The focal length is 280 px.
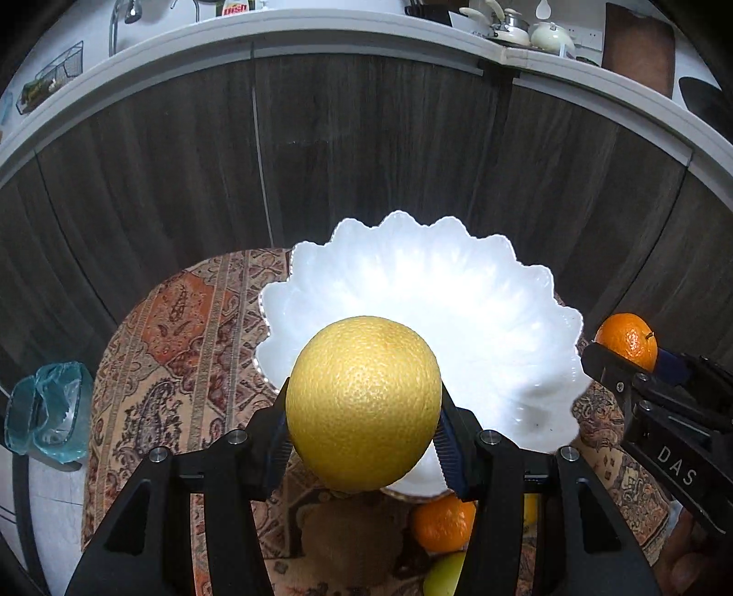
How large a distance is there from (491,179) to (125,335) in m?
0.679

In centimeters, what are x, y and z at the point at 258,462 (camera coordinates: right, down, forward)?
(-2.9, 4.2, 6.7)

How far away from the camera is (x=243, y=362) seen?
0.244 meters

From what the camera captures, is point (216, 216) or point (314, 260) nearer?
point (314, 260)

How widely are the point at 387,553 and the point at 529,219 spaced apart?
0.532 m

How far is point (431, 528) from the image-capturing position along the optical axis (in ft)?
0.444

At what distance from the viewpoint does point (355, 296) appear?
0.290 metres

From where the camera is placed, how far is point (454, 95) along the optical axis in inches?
14.71

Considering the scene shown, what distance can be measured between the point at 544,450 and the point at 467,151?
53.8 cm

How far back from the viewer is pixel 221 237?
0.433m

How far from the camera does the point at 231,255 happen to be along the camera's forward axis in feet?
1.163

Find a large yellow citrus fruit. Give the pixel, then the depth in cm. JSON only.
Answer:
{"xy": [363, 401], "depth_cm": 7.5}

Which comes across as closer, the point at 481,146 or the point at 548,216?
the point at 548,216

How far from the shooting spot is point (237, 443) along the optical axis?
7.0cm

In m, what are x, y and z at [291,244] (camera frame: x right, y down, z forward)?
(-0.134, -0.125, 0.499)

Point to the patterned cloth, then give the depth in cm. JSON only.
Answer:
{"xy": [183, 348], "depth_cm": 24.6}

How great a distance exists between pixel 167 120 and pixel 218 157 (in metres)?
0.108

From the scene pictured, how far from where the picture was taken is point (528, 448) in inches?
6.33

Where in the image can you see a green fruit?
[446,575]

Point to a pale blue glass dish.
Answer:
[47,412]
